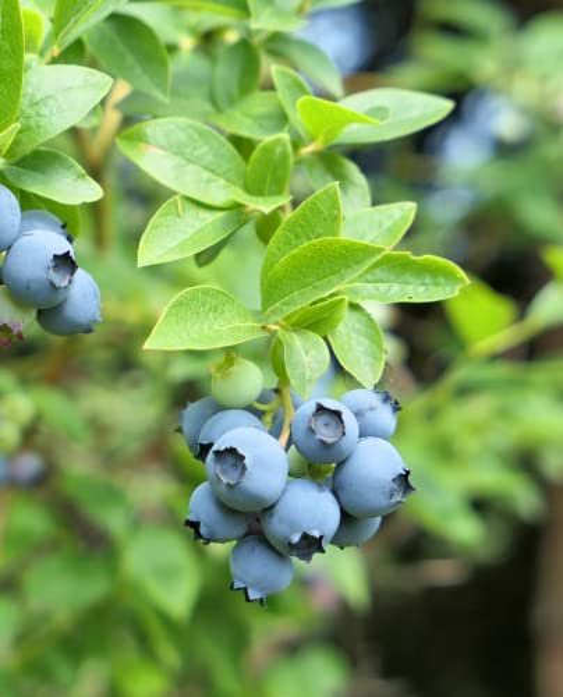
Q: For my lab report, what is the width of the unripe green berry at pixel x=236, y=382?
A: 10 mm
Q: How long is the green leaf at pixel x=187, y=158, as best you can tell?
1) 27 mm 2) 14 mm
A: 1)
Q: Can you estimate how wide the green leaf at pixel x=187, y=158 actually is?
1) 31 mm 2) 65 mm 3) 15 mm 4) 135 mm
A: 3)
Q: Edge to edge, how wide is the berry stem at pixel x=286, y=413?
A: 2 mm
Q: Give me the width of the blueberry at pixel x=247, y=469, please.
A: 15 mm
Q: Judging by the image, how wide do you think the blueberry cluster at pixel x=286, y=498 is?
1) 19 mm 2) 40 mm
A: 2)
